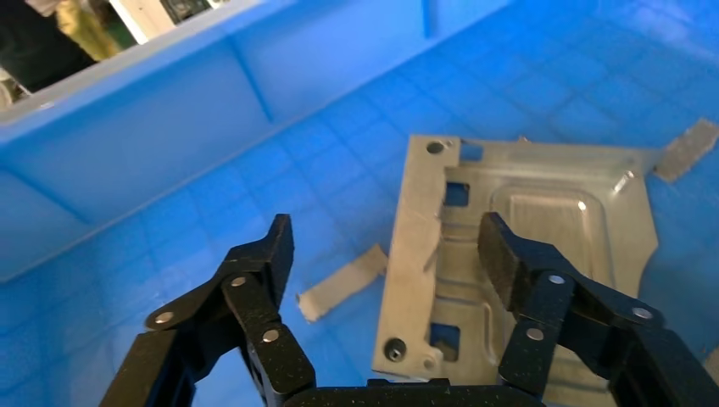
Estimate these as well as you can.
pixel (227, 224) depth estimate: 26 cm.
